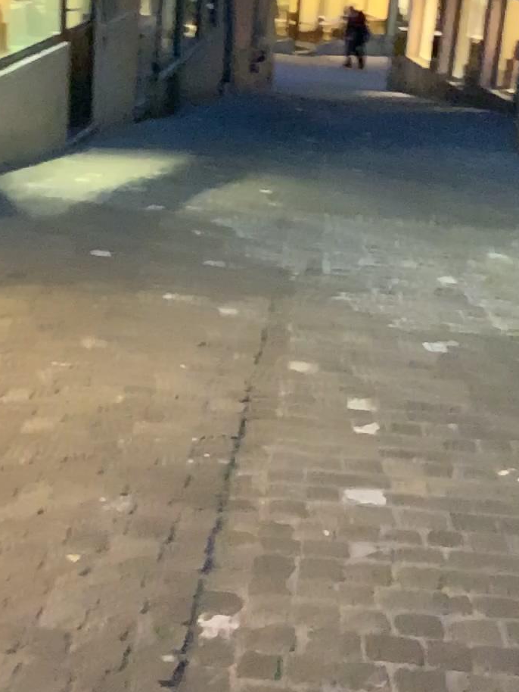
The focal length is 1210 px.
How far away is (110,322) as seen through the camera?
452 centimetres

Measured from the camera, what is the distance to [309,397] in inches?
157

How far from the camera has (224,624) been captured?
257 cm

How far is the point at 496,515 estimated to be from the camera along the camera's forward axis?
3183 millimetres

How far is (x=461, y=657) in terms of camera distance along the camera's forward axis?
2.50m

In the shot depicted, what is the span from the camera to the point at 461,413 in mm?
3927

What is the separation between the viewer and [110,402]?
12.2 ft

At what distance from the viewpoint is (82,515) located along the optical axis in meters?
2.95

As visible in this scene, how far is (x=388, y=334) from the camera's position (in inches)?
187
